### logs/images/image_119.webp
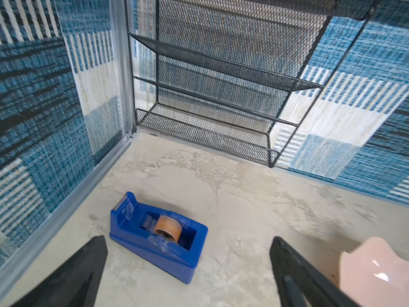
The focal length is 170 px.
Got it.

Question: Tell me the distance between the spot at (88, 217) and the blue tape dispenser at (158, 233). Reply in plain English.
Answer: Estimated: 157 millimetres.

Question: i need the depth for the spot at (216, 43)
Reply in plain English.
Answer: The spot at (216, 43) sits about 386 millimetres away.

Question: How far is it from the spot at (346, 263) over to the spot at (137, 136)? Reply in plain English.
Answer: I get 499 millimetres.

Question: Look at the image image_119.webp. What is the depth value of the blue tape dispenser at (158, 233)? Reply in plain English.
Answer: It's about 241 millimetres away.

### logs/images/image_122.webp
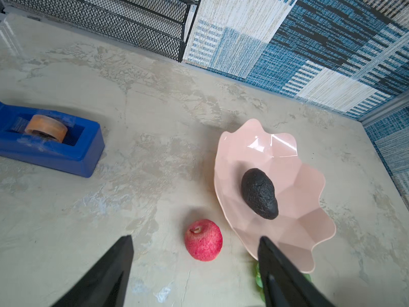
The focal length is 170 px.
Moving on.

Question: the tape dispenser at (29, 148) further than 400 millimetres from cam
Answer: No.

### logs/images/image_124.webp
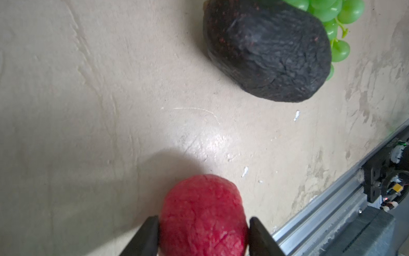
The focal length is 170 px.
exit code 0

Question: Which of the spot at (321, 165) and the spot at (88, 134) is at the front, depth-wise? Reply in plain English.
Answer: The spot at (88, 134) is nearer the lens.

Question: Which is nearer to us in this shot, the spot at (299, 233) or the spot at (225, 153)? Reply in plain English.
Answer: It's the spot at (225, 153).

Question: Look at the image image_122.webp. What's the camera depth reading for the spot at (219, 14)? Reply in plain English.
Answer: The camera is 401 millimetres from the spot at (219, 14).

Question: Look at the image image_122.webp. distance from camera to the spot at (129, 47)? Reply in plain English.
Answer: I'd say 409 millimetres.

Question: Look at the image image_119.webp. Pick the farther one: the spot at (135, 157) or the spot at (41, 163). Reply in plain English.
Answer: The spot at (135, 157) is further away.

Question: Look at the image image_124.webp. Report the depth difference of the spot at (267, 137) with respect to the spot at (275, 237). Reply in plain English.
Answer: Looks like -28 millimetres.

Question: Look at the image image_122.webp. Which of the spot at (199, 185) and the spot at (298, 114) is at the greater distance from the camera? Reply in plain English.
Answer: The spot at (298, 114) is deeper.

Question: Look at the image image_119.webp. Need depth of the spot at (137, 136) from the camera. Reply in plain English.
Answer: Around 493 millimetres.

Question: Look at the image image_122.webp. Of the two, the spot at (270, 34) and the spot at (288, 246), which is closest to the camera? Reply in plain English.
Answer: It's the spot at (288, 246).

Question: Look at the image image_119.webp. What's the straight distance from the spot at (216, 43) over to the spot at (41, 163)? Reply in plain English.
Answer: They're about 418 millimetres apart.

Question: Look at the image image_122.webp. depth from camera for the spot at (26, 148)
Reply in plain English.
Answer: It's 200 millimetres away.

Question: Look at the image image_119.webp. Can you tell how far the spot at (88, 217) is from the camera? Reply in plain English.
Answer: Its depth is about 297 millimetres.

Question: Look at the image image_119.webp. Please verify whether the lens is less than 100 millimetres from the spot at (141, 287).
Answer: No.

